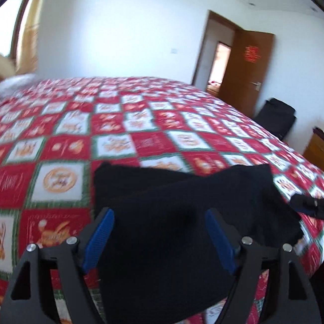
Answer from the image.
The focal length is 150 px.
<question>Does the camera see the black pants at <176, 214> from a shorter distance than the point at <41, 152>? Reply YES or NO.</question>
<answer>YES.</answer>
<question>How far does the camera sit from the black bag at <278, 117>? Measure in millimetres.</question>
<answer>I'd estimate 1680 millimetres.</answer>
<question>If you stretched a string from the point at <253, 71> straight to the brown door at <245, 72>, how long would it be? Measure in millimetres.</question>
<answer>~172 millimetres</answer>
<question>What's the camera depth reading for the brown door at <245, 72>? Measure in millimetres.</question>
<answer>Roughly 2069 millimetres from the viewpoint.</answer>
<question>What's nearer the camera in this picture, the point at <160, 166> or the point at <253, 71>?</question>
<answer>the point at <160, 166></answer>
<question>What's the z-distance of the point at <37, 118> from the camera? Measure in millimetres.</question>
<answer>The camera is 324 millimetres from the point at <37, 118>.</answer>
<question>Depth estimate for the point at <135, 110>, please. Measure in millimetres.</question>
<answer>Looks like 474 millimetres.</answer>
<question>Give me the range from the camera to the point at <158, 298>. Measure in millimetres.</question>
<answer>Depth: 92 millimetres.</answer>
